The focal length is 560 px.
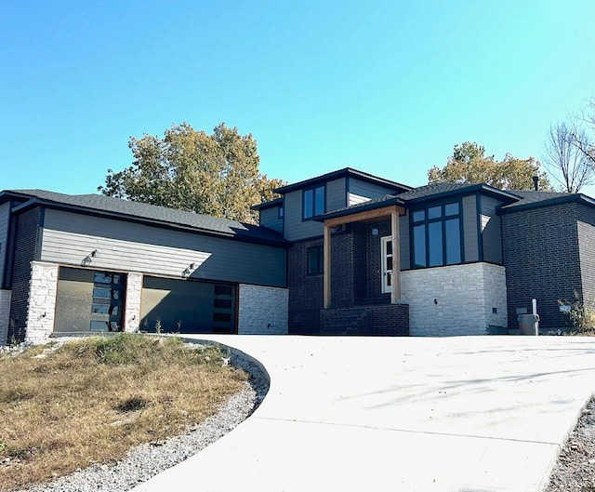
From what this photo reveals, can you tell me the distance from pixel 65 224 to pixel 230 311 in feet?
21.2

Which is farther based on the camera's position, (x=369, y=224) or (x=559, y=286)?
(x=369, y=224)

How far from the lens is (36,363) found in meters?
10.4

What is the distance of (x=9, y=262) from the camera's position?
16594 mm

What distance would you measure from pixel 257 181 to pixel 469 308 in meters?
25.1

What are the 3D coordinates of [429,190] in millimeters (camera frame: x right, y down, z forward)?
(4332, -1837, 18547)

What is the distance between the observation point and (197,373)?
322 inches

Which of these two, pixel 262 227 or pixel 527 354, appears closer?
pixel 527 354

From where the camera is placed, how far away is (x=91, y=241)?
54.4 feet

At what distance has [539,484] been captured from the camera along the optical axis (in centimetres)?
359

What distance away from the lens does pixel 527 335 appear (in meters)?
14.1

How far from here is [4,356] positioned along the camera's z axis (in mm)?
12242

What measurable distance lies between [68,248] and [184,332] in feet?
15.0

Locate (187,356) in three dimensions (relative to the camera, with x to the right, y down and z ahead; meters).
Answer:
(-1.85, 1.85, 9.44)

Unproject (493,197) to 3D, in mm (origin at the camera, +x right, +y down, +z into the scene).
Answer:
(5673, -1402, 16328)

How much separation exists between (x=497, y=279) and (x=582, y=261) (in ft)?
7.20

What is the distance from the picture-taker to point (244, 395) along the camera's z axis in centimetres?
690

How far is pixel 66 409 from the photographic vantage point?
6.91m

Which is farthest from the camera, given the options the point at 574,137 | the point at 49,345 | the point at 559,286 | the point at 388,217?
the point at 574,137

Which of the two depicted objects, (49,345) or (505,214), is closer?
(49,345)

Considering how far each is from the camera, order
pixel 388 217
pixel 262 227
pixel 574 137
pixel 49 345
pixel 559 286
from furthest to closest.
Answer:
pixel 574 137 → pixel 262 227 → pixel 388 217 → pixel 559 286 → pixel 49 345

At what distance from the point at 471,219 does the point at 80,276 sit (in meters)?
11.3

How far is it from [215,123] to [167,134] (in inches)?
172
